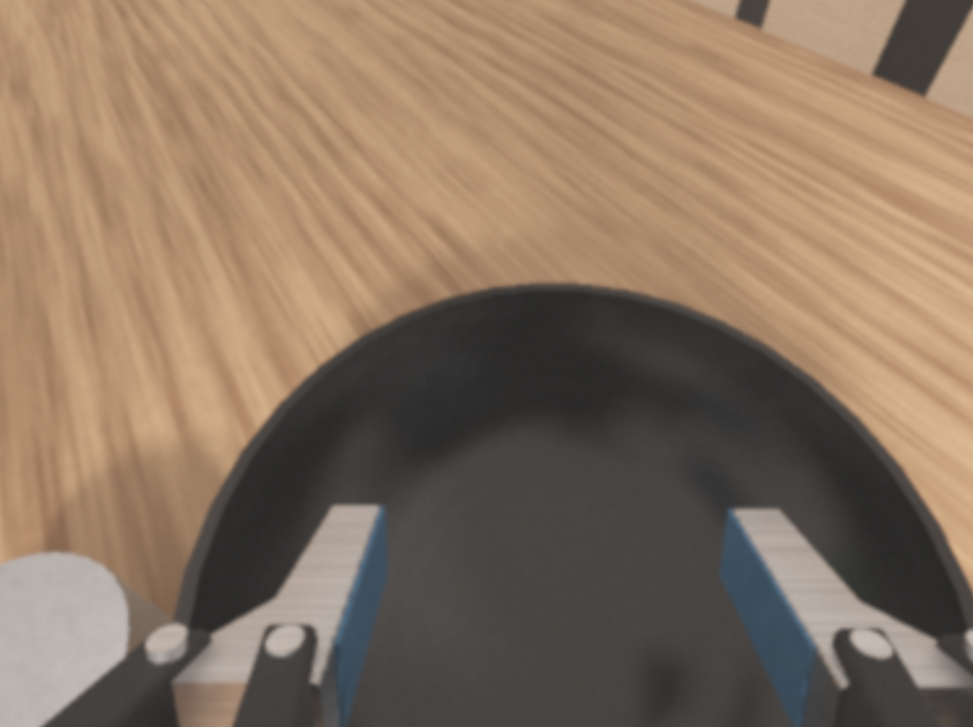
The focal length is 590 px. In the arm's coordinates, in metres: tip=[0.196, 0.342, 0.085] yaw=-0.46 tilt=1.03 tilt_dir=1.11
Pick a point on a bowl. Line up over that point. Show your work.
Bowl: pixel (564, 642)
Where the gripper would land if it went straight down: (545, 614)
Offset right in the image ≈ 0.004 m
Offset up in the image ≈ -0.007 m
Image right, in the arm's axes = (cos(yaw), sin(yaw)) = (cos(-0.46), sin(-0.46)) = (0.896, -0.444)
Image up, in the arm's axes = (-sin(yaw), cos(yaw)) = (0.444, 0.896)
Move = offset right × image right + offset up × image up = 0.004 × (0.896, -0.444) + (-0.007) × (0.444, 0.896) = (0.000, -0.008) m
New position = tip + move = (0.196, 0.342) + (0.000, -0.008) = (0.196, 0.334) m
Length of the move = √(0.000² + (-0.008)²) = 0.008 m
Lined up before moving (within 0.02 m)? 0.008 < 0.02, so yes
